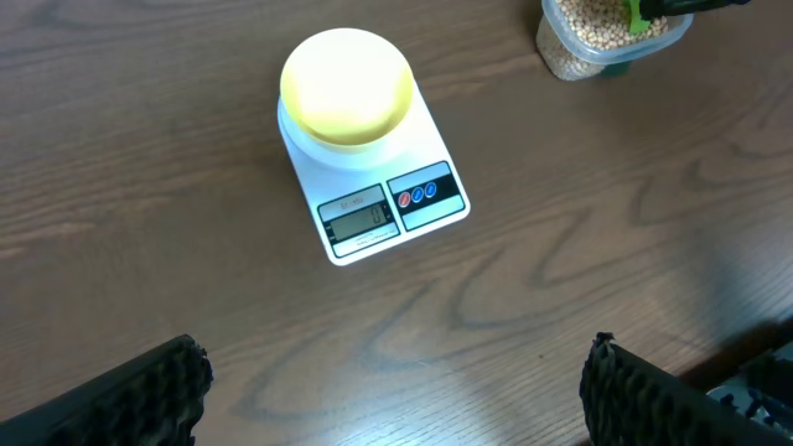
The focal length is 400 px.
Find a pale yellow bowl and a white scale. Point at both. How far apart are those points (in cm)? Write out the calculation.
Pale yellow bowl: at (348, 74), depth ≈ 39.5 cm
White scale: at (384, 193), depth ≈ 40.1 cm
Difference in the image plane ≈ 12.2 cm
Depth difference = 40.1 − 39.5 = 0.6 cm
Distance = √(difference in the image plane² + depth difference²) = √(12.2² + 0.6²) = 12.2 cm
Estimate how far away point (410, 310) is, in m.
0.393
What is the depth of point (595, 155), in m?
0.459
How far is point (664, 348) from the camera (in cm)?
40.9
